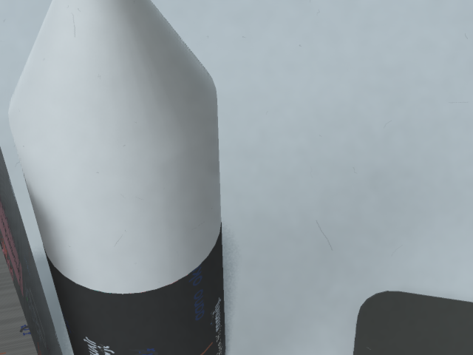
Camera distance of the point at <133, 220>? (in inches) Reply in plain English.
=> It's 13.1 inches away.
Estimate the distance between the camera and the point at <391, 350>. (in inches) Reply in plain English.
=> Close to 20.2 inches.
is the point at <114, 245> closer than 30 inches to the camera
(Y/N)
=> Y
